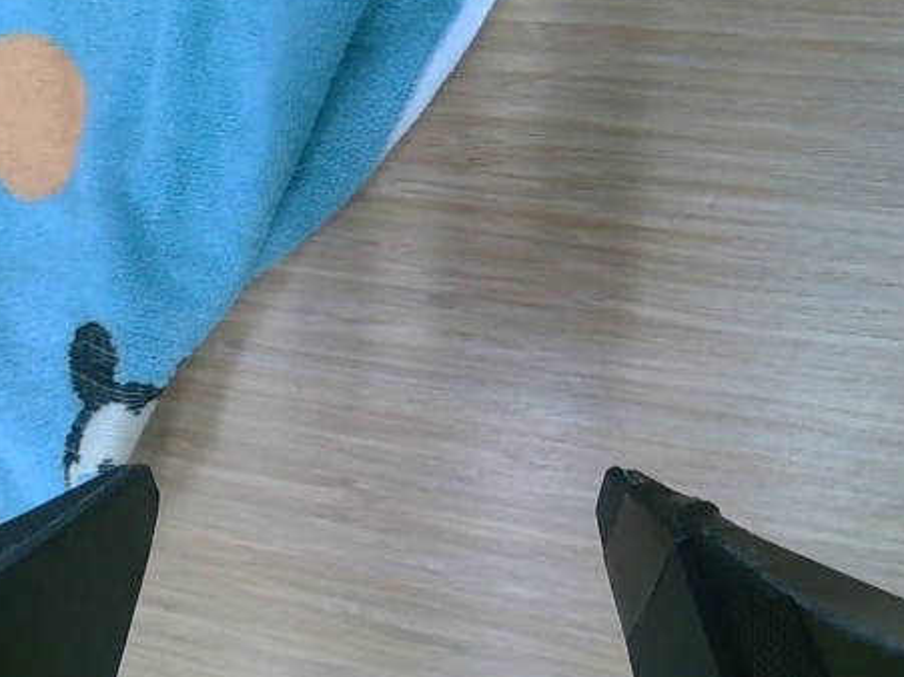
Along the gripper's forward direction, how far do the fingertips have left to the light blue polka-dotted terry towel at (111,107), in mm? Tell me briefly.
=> Something like 110 mm.
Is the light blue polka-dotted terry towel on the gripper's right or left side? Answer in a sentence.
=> For the light blue polka-dotted terry towel, it's left.
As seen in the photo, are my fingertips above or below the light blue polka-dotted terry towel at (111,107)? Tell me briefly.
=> The fingertips appear below the light blue polka-dotted terry towel at (111,107) in the photo.
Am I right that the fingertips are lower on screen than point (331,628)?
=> No.
